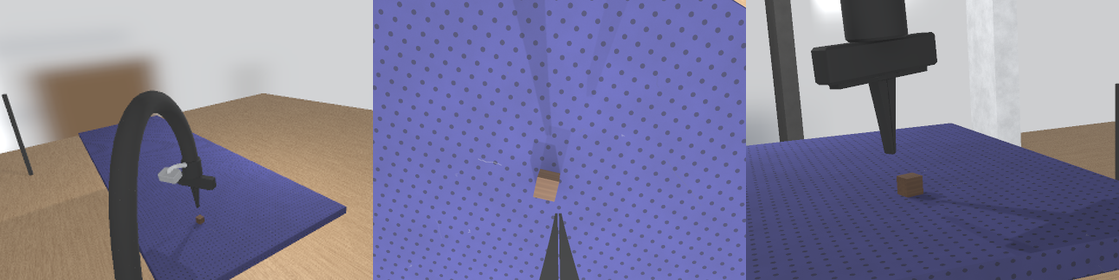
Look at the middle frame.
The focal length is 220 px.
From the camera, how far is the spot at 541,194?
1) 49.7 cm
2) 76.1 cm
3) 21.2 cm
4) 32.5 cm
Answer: 3) 21.2 cm
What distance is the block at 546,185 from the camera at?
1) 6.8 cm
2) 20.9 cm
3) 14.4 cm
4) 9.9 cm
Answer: 2) 20.9 cm
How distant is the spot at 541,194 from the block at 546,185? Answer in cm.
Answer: 1.1 cm
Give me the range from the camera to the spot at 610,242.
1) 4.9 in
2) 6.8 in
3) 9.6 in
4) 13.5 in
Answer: 3) 9.6 in
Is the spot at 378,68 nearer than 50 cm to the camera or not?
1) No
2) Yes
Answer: 2) Yes
